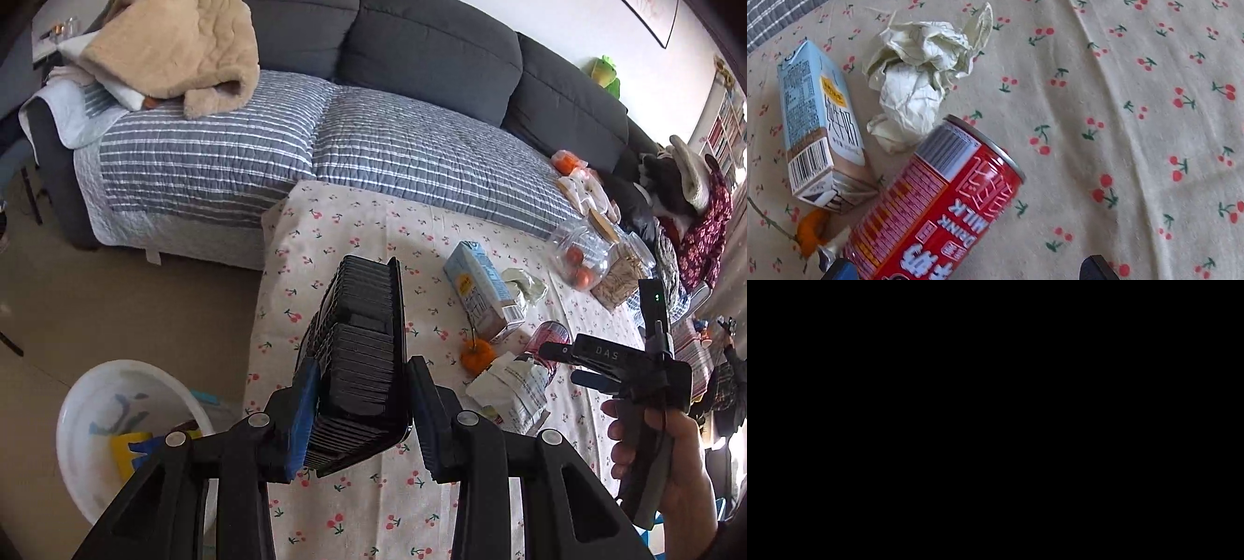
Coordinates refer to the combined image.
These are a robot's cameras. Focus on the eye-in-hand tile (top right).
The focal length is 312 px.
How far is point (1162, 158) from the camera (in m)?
0.146
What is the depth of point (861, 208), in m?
0.193
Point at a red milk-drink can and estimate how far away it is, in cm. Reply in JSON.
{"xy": [937, 216], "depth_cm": 12.9}
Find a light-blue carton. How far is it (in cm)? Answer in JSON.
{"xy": [820, 128], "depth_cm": 16.1}
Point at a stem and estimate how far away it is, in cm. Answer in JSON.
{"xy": [777, 227], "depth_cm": 21.3}
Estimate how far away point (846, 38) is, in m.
0.252
